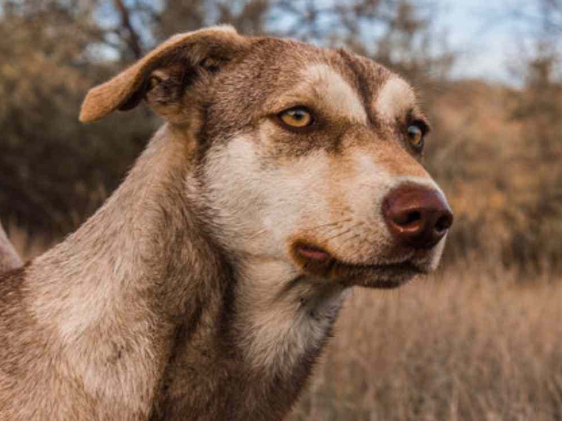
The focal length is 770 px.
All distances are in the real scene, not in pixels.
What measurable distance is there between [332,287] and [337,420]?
63.6 inches

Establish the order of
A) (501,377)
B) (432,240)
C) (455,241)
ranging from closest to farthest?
1. (432,240)
2. (501,377)
3. (455,241)

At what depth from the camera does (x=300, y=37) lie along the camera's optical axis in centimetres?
904

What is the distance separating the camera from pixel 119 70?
29.3 ft

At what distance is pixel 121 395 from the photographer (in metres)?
2.42

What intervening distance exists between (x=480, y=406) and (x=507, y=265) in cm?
527

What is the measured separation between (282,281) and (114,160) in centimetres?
731

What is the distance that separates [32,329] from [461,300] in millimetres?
3434

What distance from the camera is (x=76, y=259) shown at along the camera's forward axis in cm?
270

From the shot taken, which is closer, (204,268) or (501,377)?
(204,268)

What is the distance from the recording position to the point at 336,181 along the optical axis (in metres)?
2.50

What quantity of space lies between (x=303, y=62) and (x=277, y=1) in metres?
7.28

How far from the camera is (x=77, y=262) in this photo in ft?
8.80

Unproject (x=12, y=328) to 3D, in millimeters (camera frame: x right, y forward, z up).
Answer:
(-912, 2647, -402)

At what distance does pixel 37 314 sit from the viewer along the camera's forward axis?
8.62 feet

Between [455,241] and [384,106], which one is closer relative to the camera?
[384,106]

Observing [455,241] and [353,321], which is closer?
[353,321]

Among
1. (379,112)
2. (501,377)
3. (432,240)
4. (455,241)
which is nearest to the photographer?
(432,240)

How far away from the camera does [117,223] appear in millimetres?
2648

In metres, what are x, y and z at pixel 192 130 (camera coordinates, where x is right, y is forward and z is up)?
(-0.32, 2.77, 0.29)

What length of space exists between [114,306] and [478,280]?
156 inches

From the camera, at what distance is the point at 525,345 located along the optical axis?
16.0ft

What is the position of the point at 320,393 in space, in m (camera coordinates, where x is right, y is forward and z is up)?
(0.23, 4.39, -1.05)
